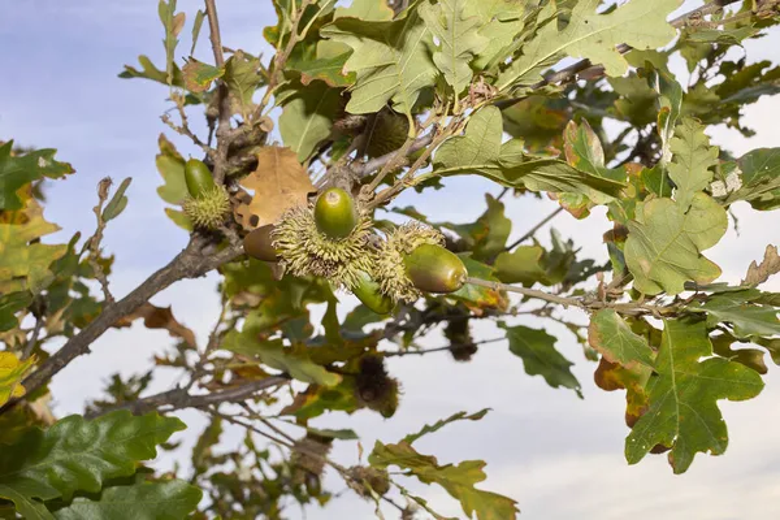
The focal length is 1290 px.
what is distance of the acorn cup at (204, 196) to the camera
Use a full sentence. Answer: The camera is separated from the acorn cup at (204, 196) by 0.591 metres.
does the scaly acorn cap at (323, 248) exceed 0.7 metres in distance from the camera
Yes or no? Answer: No.
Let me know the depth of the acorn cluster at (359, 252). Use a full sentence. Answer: The acorn cluster at (359, 252) has a depth from the camera of 0.509 metres.
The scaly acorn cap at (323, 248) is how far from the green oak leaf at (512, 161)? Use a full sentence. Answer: The 3D distance between the green oak leaf at (512, 161) and the scaly acorn cap at (323, 248) comes to 0.082 metres.
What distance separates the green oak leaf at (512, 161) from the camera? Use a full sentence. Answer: Looking through the camera, the green oak leaf at (512, 161) is about 0.478 metres away.
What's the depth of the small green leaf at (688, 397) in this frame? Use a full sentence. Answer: In this image, the depth of the small green leaf at (688, 397) is roughly 0.507 metres.
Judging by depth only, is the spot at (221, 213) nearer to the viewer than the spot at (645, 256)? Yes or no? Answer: No.
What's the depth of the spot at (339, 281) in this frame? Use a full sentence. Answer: The range from the camera to the spot at (339, 281) is 0.511 metres.
